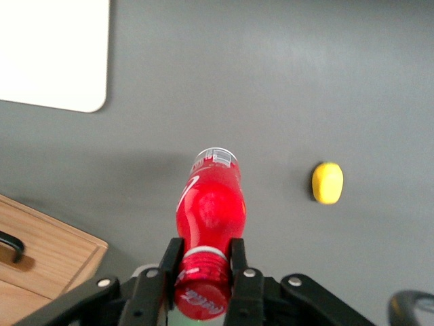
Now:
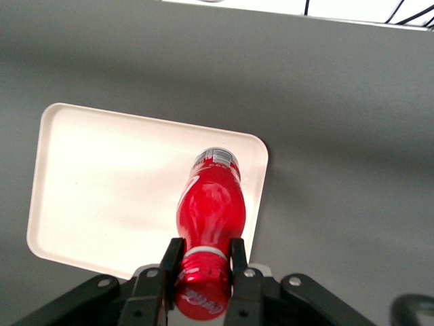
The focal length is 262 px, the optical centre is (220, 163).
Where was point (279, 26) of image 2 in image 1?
out of view
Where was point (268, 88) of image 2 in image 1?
out of view
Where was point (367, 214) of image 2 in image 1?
[206, 24]
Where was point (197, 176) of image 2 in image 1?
moved
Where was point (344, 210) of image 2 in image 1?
[186, 21]
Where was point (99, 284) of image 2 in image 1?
on the gripper
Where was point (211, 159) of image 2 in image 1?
moved
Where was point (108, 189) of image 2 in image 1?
out of view
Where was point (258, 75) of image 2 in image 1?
out of view
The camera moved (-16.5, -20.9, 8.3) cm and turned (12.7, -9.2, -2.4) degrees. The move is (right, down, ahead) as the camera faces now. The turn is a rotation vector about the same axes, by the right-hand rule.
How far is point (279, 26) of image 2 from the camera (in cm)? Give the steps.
Match in image 1: out of view, so can't triangulate
Estimated depth ≈ 40.0 cm
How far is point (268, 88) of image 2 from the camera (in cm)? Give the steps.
Match in image 1: out of view, so can't triangulate
Estimated depth ≈ 40.5 cm
